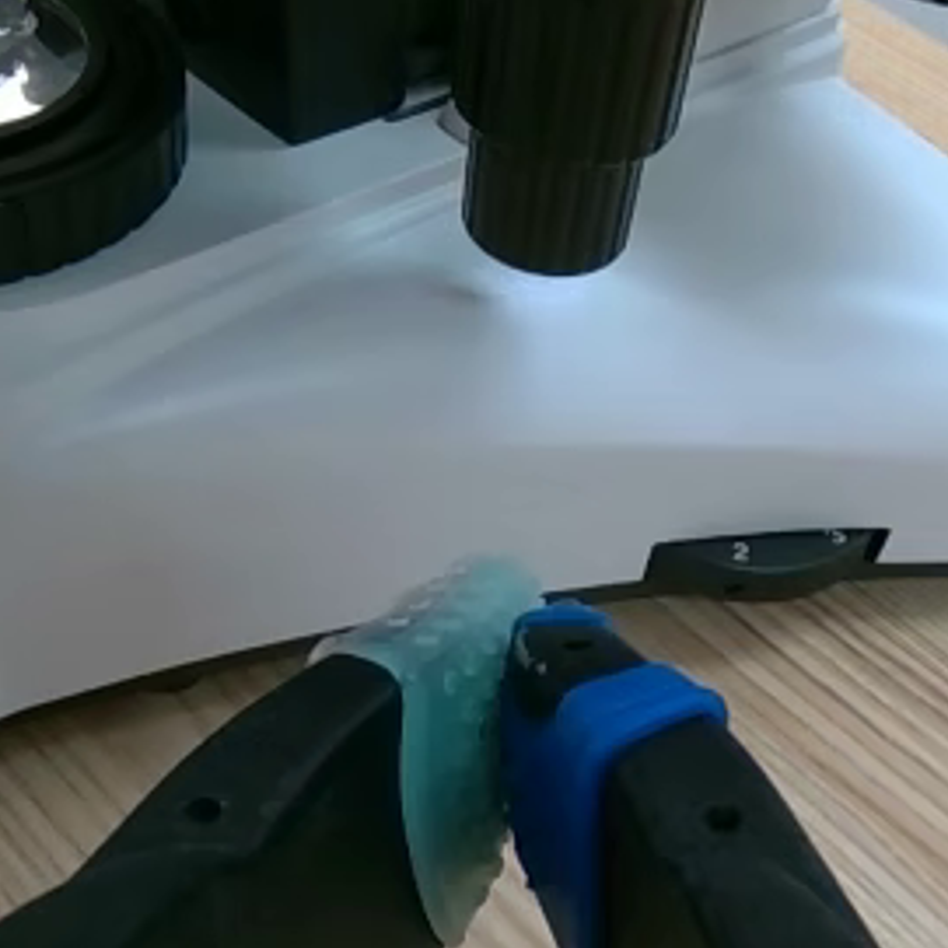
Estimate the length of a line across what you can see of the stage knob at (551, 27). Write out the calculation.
Real span ≈ 2.6 cm
Edge pixels: (459, 17), (695, 44)
Apparent span = √((695 - 459)² + (44 - 17)²) = 238 px
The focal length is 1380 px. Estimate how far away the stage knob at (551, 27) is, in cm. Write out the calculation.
Depth = focal length · real span / apparent span = 1380 · 2.6 / 238 = 15.1 cm
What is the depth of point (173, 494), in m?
0.178
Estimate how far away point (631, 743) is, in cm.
10.0
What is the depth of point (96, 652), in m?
0.190
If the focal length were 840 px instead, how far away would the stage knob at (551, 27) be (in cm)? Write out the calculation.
Depth = focal length · real span / apparent span = 840 · 2.6 / 238 = 9.2 cm
